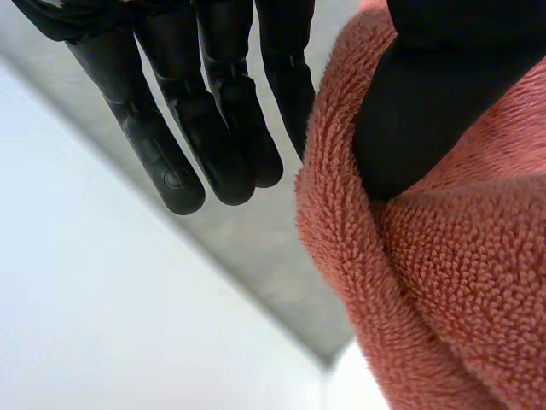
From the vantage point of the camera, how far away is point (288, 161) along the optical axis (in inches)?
18.90

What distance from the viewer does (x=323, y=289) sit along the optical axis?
523mm

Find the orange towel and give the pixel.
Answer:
[444,291]
